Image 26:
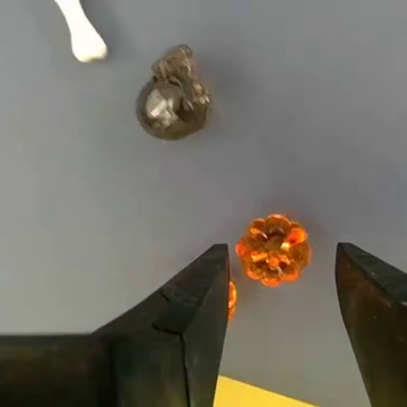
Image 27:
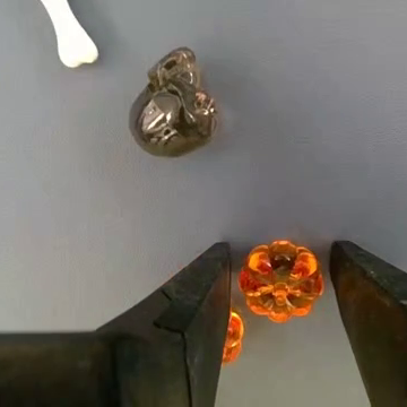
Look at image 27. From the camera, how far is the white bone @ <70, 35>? approx. 82 millimeters
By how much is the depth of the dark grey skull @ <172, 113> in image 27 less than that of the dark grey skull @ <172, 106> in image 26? 22 millimeters
